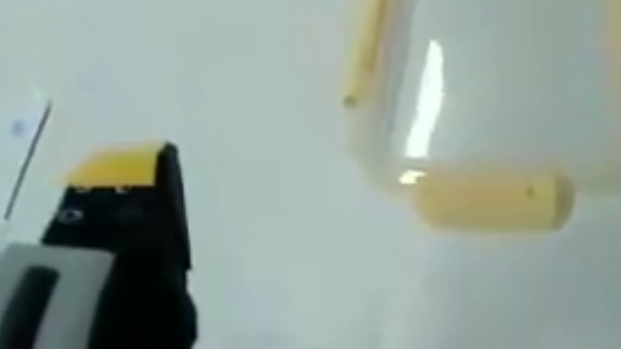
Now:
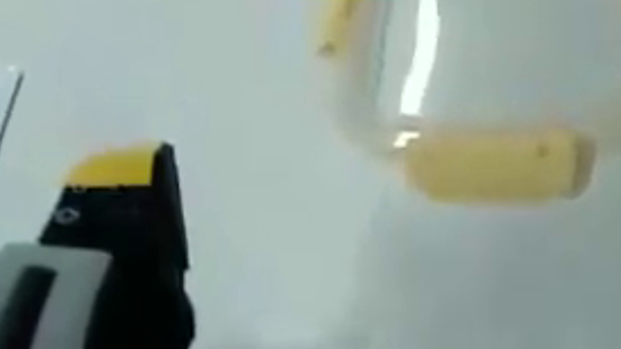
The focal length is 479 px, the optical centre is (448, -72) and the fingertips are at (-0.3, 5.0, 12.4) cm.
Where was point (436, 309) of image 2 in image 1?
[436, 322]
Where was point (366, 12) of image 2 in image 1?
[383, 68]
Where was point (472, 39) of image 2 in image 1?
[475, 93]
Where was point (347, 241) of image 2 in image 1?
[359, 262]
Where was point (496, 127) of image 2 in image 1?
[492, 169]
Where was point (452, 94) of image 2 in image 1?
[455, 139]
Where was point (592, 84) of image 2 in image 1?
[575, 136]
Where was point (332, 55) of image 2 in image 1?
[353, 106]
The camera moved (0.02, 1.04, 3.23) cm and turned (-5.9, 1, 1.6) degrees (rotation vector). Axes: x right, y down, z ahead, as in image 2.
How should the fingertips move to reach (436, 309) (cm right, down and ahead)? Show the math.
Match in image 1: (436, 322)
Lens distortion: too large to triangulate
Estimated depth ~ 13.2 cm
Right of the camera ~ -0.5 cm
Down from the camera ~ 13.7 cm
Offset = (right, down, depth) - fingertips = (-0.5, 13.7, 13.2) - (-0.3, 5.0, 12.4) = (-0.2, 8.7, 0.8) cm
Between the fingers? no
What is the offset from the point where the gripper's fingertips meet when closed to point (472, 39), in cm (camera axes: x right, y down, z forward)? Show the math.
Match in image 1: (475, 93)
Lens distortion: small
With the camera's turn undone = (475, 93) rotated by (5.9, -1, -1.6) degrees = (470, 39)
Shift in x = 470 - 472 = -2 px, too small to triangulate
Estimated depth ~ 19.9 cm
Right of the camera = (x - centre x) * depth / focal length = (472 - 448) * 19.9 / 479 = 1.0 cm
Down from the camera = (y - centre y) * depth / focal length = (39 - (-72)) * 19.9 / 479 = 4.6 cm
Offset = (right, down, depth) - fingertips = (1.0, 4.6, 19.9) - (-0.3, 5.0, 12.4) = (1.3, -0.4, 7.5) cm
Between the fingers? no
